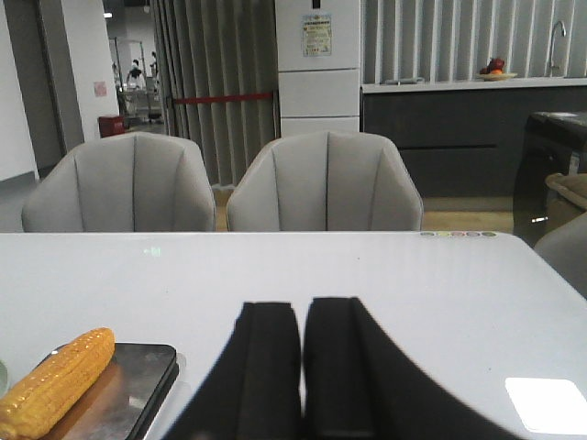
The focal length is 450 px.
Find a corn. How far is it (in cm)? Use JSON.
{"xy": [38, 402], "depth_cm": 35.7}
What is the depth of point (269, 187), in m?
1.176
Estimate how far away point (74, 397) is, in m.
0.394
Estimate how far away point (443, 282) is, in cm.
68.2
